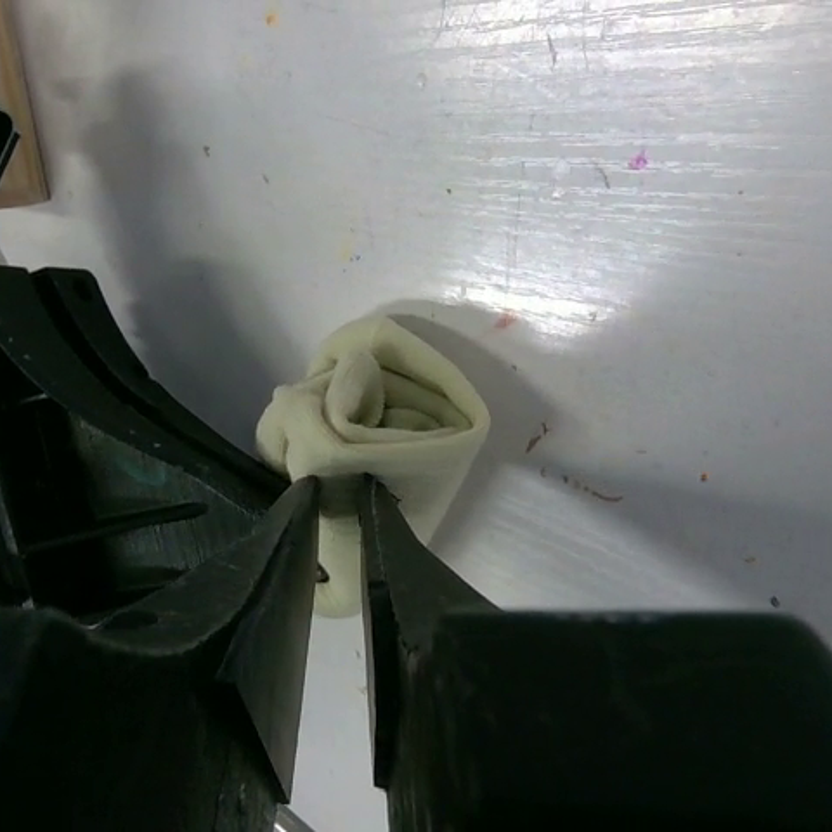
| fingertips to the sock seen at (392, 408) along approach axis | 2.3 centimeters |
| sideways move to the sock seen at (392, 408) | right: 1.2 centimeters |
